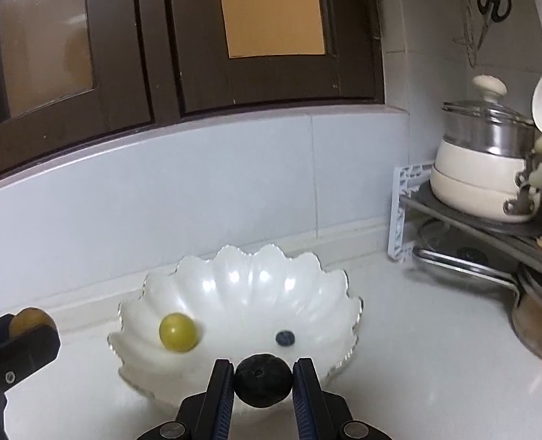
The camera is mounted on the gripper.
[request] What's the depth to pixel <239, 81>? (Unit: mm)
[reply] The camera is 469 mm from pixel <239, 81>.
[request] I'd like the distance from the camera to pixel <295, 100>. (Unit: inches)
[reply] Pixel <295, 100> sits about 20.2 in away.
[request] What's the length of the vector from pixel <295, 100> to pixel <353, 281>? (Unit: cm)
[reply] Best guess: 30.4 cm.
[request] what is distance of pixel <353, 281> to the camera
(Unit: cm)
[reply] I'd say 48.7 cm.
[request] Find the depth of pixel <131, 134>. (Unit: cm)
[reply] The depth is 43.7 cm.
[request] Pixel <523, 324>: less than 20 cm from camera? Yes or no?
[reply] No.
